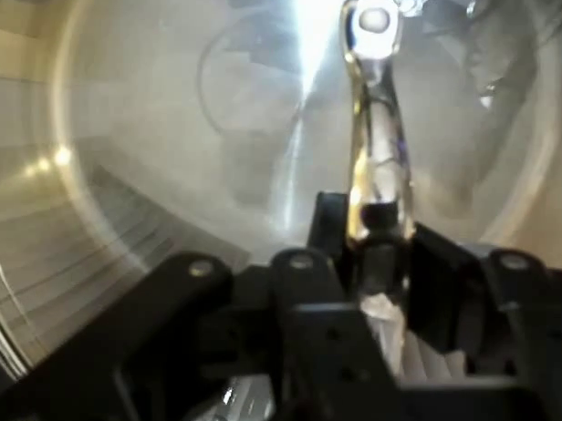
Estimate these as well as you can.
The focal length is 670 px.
- Guess how far the surface at (x=164, y=394) is from the lens. Report lengths in centimetres. A rough figure will do.
- 10 centimeters.
- Estimate, in the real 3D scene, the distance from the surface at (x=175, y=289) to the surface at (x=438, y=401). Report lengths in centimetres. A rough figure will do.
- 5 centimeters.
- distance from the surface at (x=164, y=394) to the surface at (x=343, y=352)? Report lengths in centimetres. A rough figure will do.
- 3 centimeters.
